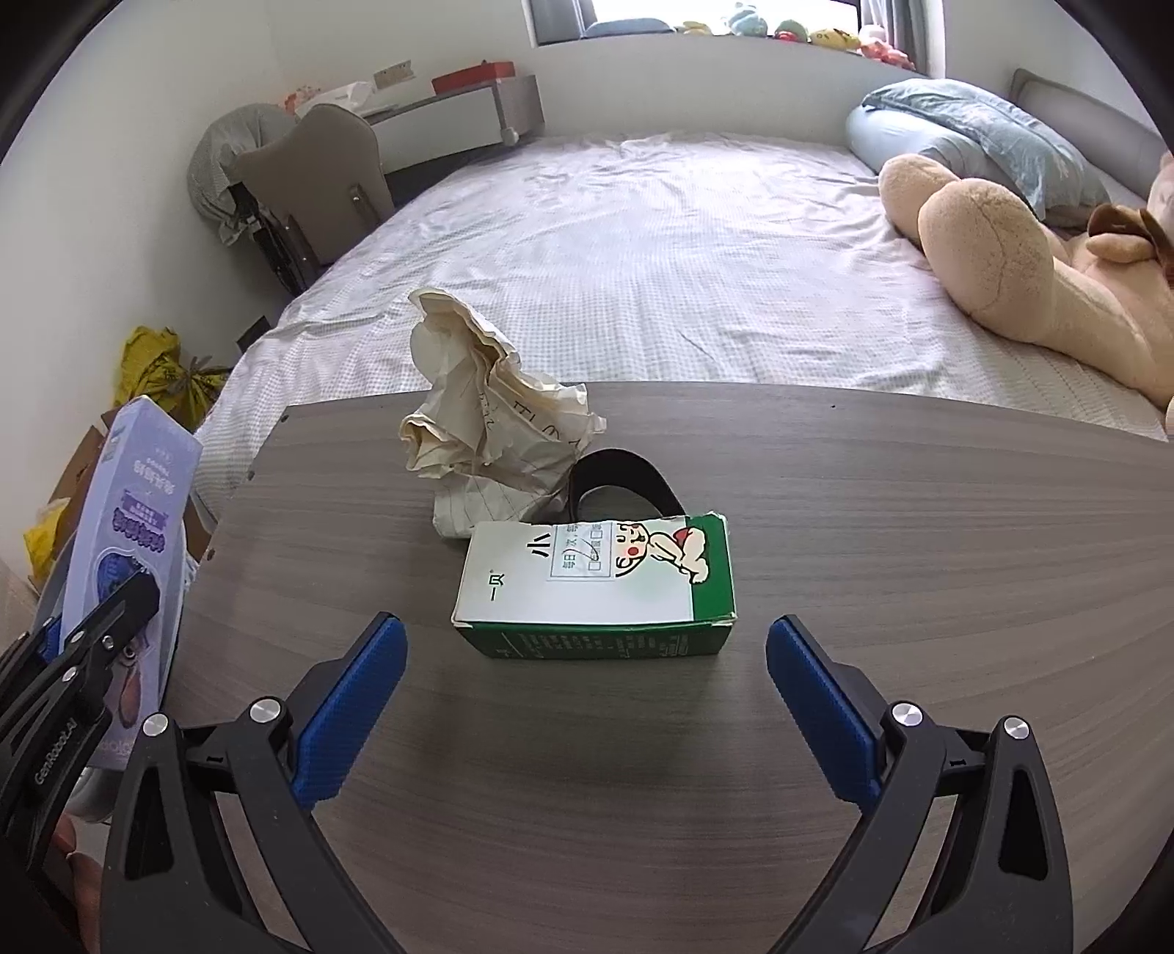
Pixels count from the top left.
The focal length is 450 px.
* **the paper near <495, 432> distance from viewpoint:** 142 millimetres
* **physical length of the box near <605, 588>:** 78 millimetres
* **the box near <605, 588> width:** 41 millimetres
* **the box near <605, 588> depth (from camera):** 123 millimetres
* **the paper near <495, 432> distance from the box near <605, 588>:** 60 millimetres
